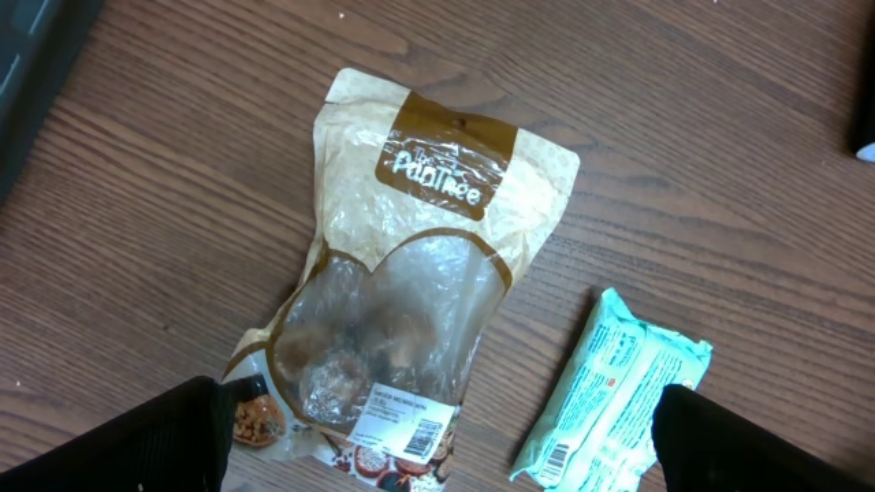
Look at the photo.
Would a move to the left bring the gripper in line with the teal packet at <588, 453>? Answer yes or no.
No.
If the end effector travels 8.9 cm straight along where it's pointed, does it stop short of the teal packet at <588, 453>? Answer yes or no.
Yes.
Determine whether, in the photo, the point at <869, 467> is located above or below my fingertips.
Below.
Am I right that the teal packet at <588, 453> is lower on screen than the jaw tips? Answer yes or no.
Yes.
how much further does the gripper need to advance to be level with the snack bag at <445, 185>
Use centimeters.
17.2
